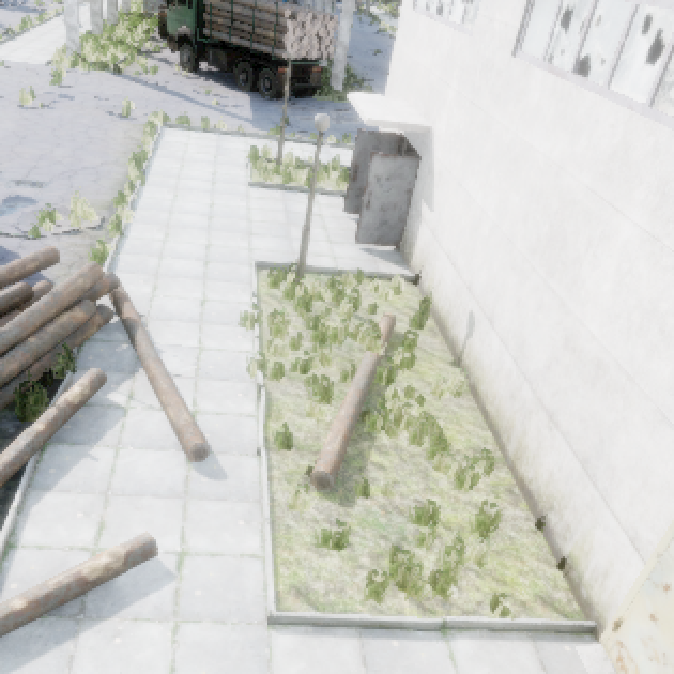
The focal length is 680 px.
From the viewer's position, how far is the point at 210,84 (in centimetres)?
3431

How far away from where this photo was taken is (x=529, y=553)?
8.80 metres

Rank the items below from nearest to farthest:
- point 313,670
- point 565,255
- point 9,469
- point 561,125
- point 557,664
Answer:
1. point 313,670
2. point 557,664
3. point 9,469
4. point 565,255
5. point 561,125

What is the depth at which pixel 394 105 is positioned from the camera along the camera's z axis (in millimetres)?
17989

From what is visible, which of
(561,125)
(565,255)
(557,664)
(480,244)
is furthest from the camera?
(480,244)

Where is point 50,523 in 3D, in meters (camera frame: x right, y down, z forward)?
(-3.48, 2.26, 7.80)

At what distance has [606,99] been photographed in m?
9.30

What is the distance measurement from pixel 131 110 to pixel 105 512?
22.5 metres

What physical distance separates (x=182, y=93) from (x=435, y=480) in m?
26.4

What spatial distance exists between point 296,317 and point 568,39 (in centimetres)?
1313

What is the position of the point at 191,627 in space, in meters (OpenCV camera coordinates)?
(-1.56, 3.11, 6.82)

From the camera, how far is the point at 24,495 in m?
8.09

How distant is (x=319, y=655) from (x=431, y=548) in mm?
2320

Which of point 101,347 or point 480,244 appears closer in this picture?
point 101,347

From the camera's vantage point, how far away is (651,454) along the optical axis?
729cm

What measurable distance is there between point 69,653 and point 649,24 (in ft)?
73.3

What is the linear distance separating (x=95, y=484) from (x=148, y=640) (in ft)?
8.55

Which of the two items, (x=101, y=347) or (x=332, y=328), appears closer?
(x=101, y=347)

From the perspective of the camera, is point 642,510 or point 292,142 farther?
point 292,142

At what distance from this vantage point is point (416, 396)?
11862mm

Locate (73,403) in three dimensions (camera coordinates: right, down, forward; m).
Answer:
(-3.75, 0.97, 9.45)

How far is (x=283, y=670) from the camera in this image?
656 centimetres

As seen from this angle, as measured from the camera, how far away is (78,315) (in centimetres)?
1116
